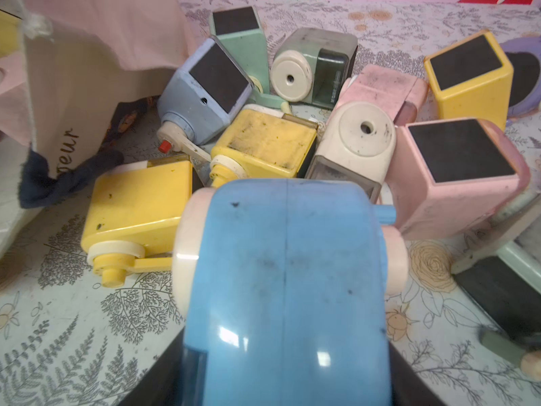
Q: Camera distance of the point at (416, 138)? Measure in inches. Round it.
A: Maybe 6 in.
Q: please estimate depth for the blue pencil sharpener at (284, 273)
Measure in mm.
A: Somewhere near 62 mm.
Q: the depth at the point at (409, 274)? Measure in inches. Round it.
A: The point at (409, 274) sits about 7 in away.
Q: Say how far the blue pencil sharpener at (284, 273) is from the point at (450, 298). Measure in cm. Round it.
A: About 18 cm.
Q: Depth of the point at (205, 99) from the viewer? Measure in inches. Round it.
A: It's 8 in away.
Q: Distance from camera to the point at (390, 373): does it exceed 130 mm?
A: no
